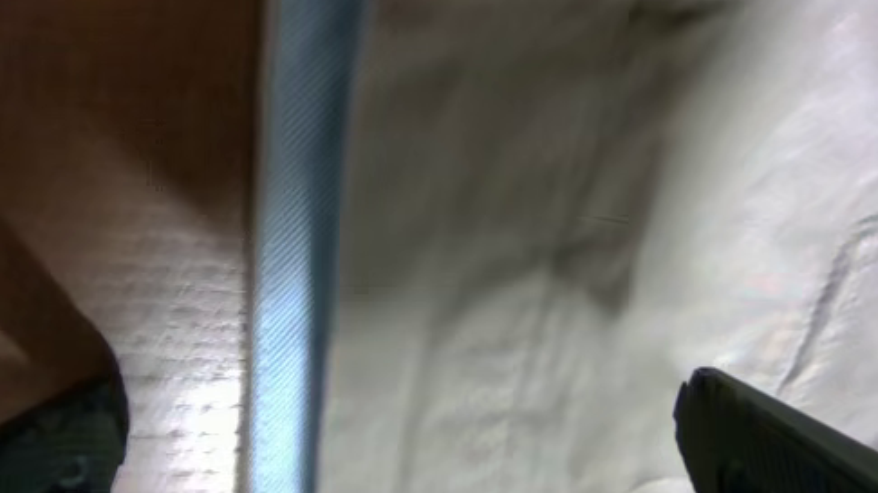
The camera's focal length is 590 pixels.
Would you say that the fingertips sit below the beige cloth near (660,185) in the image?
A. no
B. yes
B. yes
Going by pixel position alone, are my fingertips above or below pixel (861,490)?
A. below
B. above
B. above
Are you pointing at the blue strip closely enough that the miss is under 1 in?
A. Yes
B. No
B. No
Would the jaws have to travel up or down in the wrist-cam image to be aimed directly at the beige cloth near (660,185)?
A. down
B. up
B. up
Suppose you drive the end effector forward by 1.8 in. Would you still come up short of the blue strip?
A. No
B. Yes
A. No
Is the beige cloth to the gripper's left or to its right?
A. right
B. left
A. right
